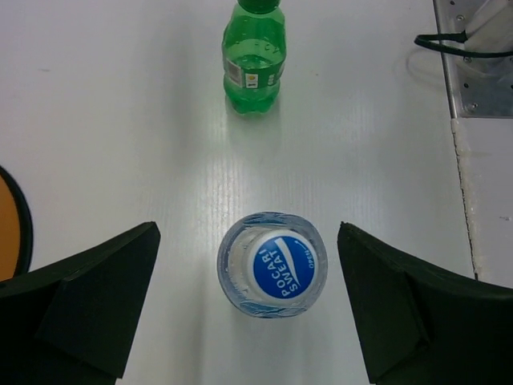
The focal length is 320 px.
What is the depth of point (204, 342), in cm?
30.3
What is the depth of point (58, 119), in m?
0.35
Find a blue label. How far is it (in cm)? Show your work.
Position in the image: (284, 265)
Opposite edges: (253, 267), (315, 267)
Apparent size = 315 - 253 = 62 px
Physical size ≈ 2.5 cm
Depth = focal length × physical size / apparent size = 320 × 2.5 / 62 = 12.9 cm
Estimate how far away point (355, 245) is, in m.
0.12
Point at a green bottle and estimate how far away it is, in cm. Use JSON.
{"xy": [253, 40], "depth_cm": 25.1}
